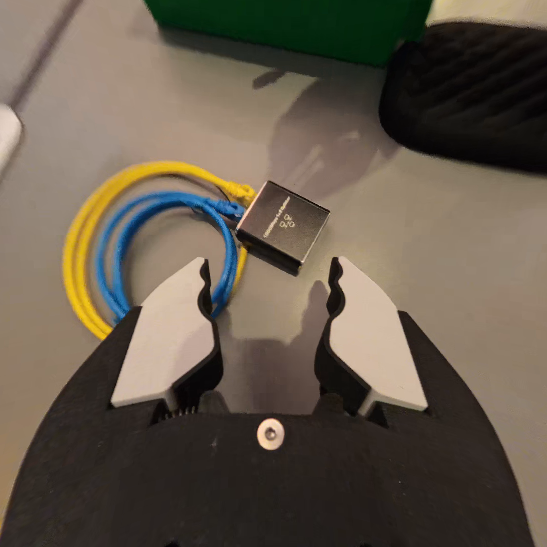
In the real scene, point <367, 35> and point <41, 306> are separated by 38.1 centimetres, point to point.
Checking point <543, 273> against point <367, 35>, the farther from the camera turns out to be point <367, 35>.
Straight-line distance, point <487, 410> to point <131, 66>: 45.7 centimetres.
Point <94, 300> is at a depth of 20.7 centimetres.
In this image, the depth of point <14, 160> is roughly 25.0 centimetres.
